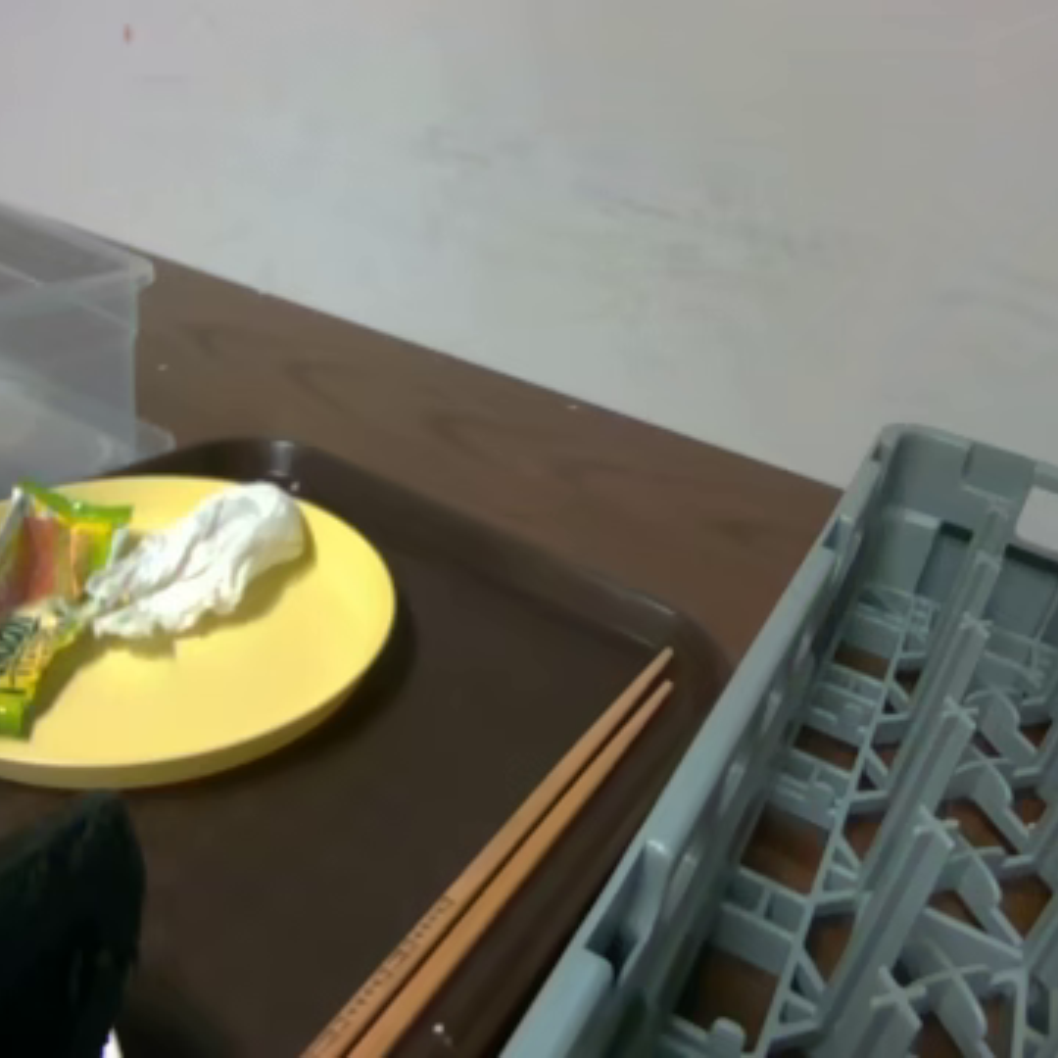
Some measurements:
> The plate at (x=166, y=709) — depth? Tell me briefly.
Estimated at 333 millimeters.
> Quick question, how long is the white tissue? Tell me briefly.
Around 96 millimeters, longest side.
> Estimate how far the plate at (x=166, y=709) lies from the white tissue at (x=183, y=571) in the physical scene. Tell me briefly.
I get 66 millimeters.
